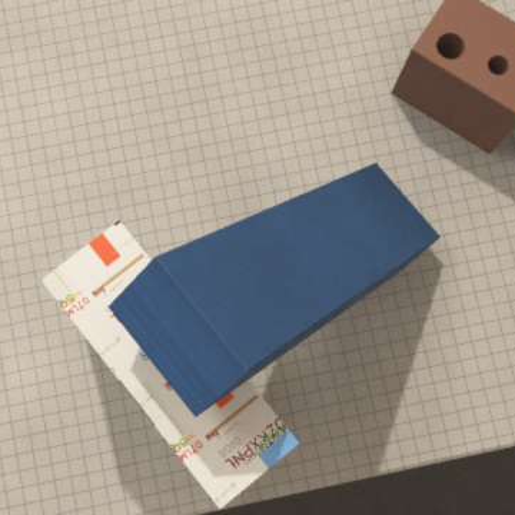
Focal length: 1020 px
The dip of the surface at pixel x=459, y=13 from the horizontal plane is 0°.
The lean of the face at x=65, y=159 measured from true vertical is 90°.
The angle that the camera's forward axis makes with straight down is 12°.
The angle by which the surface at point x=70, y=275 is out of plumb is 90°.
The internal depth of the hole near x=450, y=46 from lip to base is 2.5 cm.
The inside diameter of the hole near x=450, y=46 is 1.5 cm.
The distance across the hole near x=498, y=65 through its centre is 1.1 cm.
